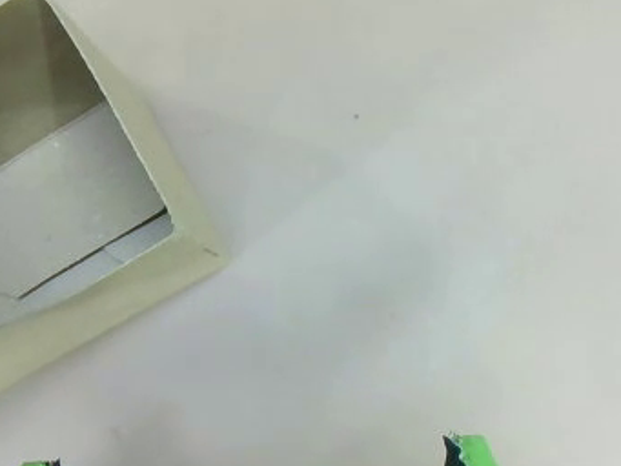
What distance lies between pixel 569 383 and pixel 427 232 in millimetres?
78

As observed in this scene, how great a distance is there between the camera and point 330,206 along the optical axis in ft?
0.807

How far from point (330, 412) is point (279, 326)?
0.036 meters

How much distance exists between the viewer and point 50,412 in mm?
237

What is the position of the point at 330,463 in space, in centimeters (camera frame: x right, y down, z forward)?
(0.8, 8.3, 23.0)

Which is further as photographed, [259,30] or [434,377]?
[259,30]

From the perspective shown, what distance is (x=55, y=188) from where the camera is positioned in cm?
25.1

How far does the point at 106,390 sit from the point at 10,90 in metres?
0.117

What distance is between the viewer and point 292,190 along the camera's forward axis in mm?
248

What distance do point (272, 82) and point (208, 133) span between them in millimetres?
32

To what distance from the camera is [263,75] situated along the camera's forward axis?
256 mm

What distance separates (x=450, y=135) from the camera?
0.249 m

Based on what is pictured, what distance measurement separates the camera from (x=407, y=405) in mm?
233

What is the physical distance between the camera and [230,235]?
9.67 inches

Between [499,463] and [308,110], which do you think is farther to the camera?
[308,110]

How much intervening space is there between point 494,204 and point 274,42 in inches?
4.20

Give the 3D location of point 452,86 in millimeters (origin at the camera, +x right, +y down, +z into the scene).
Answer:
(56, -58, 252)

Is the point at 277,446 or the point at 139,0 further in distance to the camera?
the point at 139,0

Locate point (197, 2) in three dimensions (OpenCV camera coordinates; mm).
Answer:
(-45, -97, 263)

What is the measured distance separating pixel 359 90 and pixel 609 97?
10.3 cm

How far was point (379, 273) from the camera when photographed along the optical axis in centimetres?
24.1
